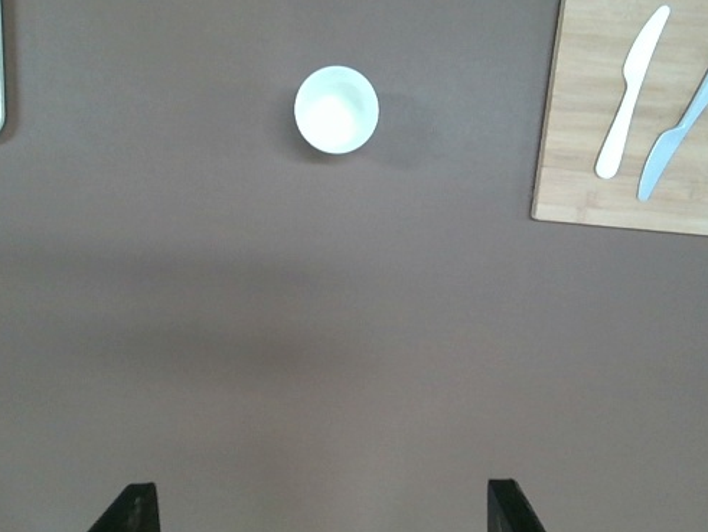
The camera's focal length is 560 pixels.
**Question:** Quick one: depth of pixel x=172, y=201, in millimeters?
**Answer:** The distance from the camera to pixel x=172, y=201 is 607 mm.

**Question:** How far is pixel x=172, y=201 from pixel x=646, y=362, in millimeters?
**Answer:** A string stretched from pixel x=172, y=201 to pixel x=646, y=362 would measure 560 mm.

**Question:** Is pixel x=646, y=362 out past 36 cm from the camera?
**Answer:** Yes.

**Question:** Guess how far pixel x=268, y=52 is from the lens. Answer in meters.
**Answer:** Pixel x=268, y=52 appears at a camera distance of 0.583 m.

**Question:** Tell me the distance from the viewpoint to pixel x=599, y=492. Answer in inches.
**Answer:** Seen from the camera, pixel x=599, y=492 lies at a depth of 25.7 in.

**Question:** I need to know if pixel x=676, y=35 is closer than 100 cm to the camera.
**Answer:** Yes.

